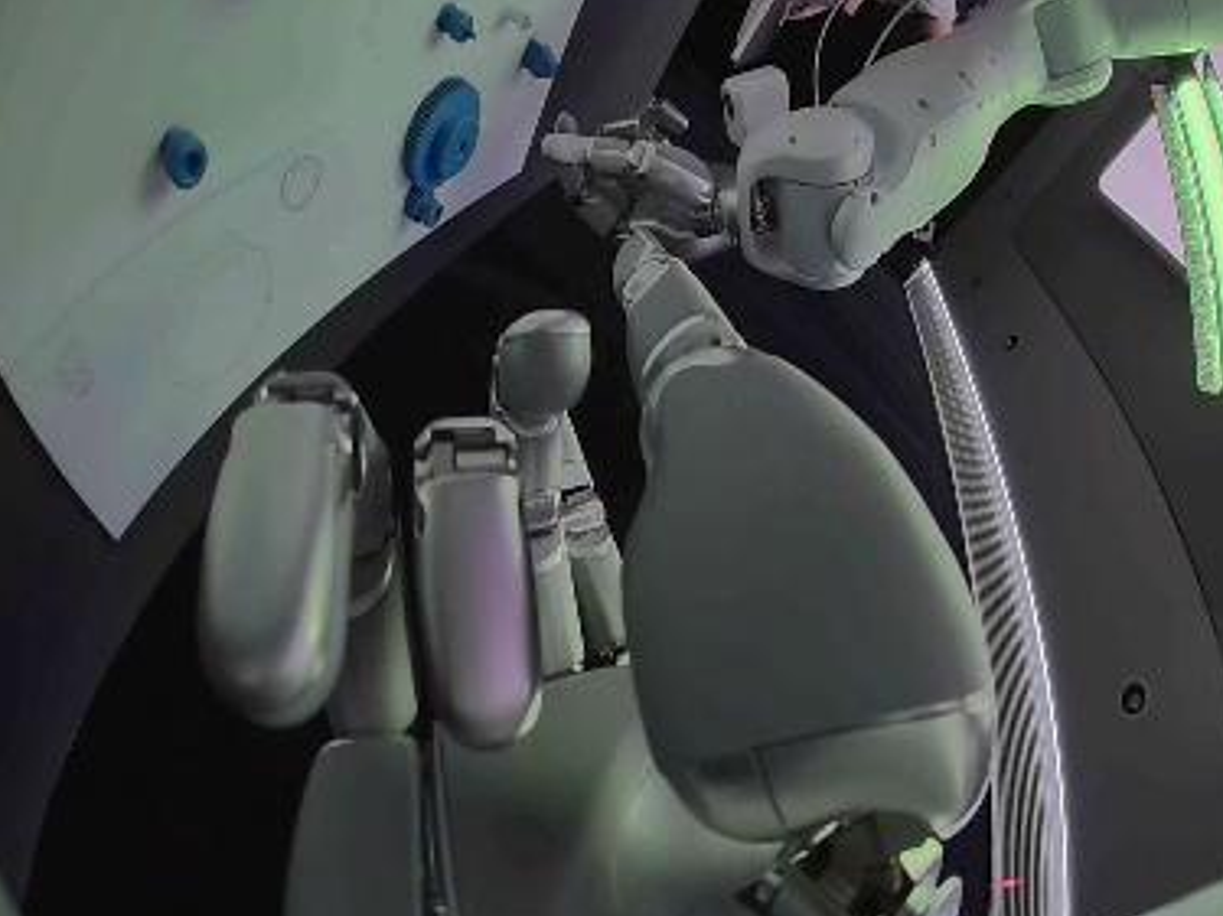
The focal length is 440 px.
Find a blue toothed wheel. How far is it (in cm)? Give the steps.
Location: (441, 138)
Edges: (404, 212), (469, 84)
Size in pixels = sqrt((469 - 404)**2 + (212 - 84)**2) = 144 px
Physical size ~ 7.7 cm
Depth = focal length * physical size / size in pixels = 440 * 7.7 / 144 = 23.5 cm
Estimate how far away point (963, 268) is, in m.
2.133
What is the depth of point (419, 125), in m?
0.205
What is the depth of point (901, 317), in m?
2.211
